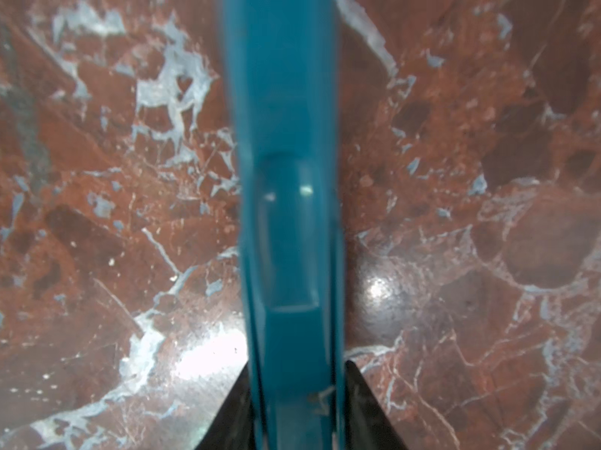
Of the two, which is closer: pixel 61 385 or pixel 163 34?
pixel 163 34

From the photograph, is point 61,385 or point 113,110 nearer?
point 113,110

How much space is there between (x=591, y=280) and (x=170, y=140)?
16.0cm

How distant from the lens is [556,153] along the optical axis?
85 millimetres

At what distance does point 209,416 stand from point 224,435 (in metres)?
0.064

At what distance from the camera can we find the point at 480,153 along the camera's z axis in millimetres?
85

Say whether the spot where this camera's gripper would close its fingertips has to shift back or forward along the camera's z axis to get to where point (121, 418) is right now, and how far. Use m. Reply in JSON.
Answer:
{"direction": "forward", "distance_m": 0.018}

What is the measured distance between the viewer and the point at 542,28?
0.077m

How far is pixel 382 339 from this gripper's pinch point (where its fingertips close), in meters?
0.035

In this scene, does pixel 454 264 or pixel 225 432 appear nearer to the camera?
pixel 225 432

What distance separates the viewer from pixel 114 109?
0.083 metres

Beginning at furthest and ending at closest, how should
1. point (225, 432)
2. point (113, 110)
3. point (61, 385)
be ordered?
point (61, 385) → point (113, 110) → point (225, 432)

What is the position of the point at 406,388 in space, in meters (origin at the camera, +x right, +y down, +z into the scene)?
(0.045, 0.065, 0.108)

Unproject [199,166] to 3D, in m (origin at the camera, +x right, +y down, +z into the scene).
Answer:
(-0.035, -0.019, 0.087)

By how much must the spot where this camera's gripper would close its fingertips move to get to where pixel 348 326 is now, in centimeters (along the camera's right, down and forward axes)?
(1.9, -1.3, 0.6)

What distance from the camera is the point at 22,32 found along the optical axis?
78 mm

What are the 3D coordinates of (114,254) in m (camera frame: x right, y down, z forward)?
(-0.070, 0.010, 0.095)

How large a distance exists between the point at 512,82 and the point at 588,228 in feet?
0.188

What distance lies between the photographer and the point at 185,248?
0.308 feet

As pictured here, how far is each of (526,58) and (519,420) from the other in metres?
0.135

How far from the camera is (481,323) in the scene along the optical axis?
100 millimetres

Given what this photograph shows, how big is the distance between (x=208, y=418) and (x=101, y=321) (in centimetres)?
6.1

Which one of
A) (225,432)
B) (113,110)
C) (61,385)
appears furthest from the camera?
(61,385)

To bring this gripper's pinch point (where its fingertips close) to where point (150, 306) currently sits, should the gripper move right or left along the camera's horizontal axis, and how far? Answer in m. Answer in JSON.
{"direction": "left", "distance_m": 0.060}

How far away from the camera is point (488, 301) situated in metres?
0.098

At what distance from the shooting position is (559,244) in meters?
0.092

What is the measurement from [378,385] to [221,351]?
2.66 inches
